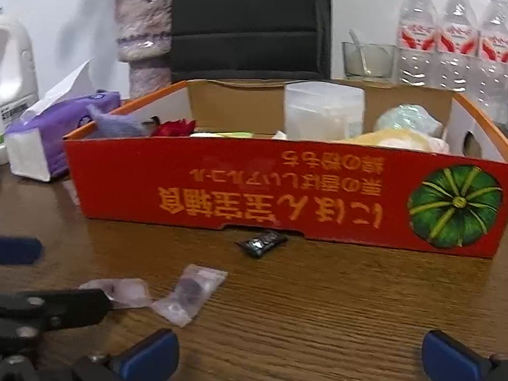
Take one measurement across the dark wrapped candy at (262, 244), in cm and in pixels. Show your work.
Actual size ≈ 3.1 cm
Edges: (243, 252), (286, 235)
Apparent size = √((286 - 243)² + (252 - 235)²) = 46 px
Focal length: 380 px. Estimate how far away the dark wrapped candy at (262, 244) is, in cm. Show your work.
Distance from the camera = focal length · actual size / apparent size = 380 · 3.1 / 46 = 25.6 cm
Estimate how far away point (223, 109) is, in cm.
44.3
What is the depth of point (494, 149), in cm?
24.6
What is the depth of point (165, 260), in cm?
23.8
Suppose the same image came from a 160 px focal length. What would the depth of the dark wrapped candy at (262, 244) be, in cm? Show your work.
Distance from the camera = focal length · actual size / apparent size = 160 · 3.1 / 46 = 10.8 cm
